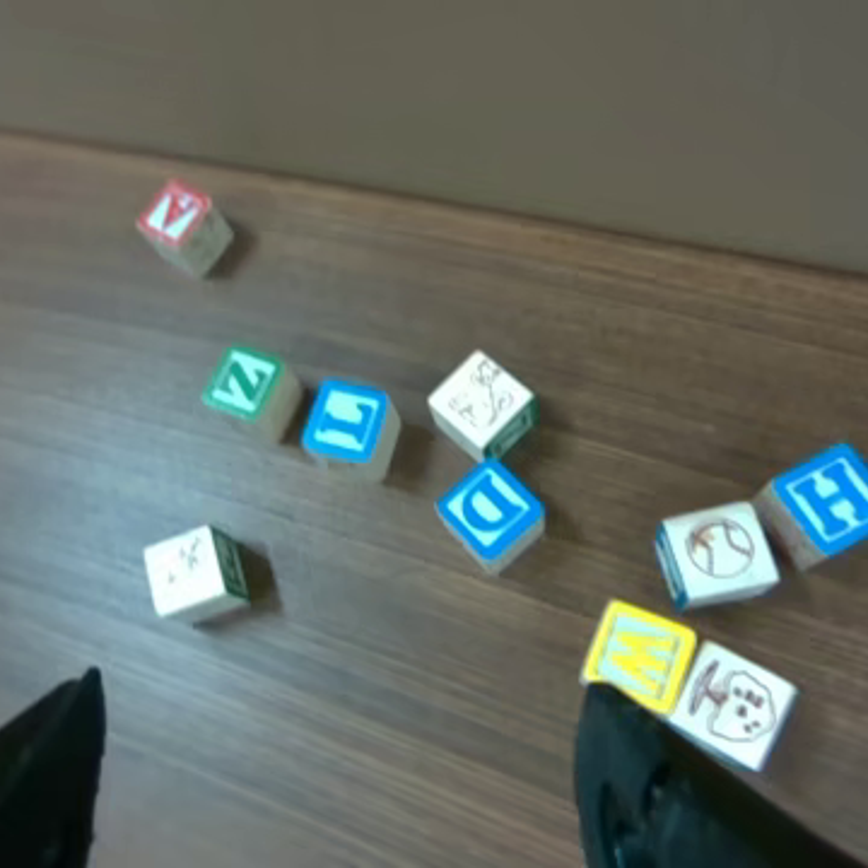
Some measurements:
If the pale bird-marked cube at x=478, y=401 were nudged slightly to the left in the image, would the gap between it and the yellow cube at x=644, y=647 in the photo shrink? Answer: no
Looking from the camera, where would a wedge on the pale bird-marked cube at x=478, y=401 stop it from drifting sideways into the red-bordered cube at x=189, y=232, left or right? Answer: left
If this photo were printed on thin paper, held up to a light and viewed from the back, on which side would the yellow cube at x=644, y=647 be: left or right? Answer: left
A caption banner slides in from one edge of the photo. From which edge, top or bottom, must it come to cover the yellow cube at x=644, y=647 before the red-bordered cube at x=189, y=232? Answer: bottom
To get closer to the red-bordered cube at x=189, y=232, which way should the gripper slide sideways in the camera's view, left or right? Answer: left
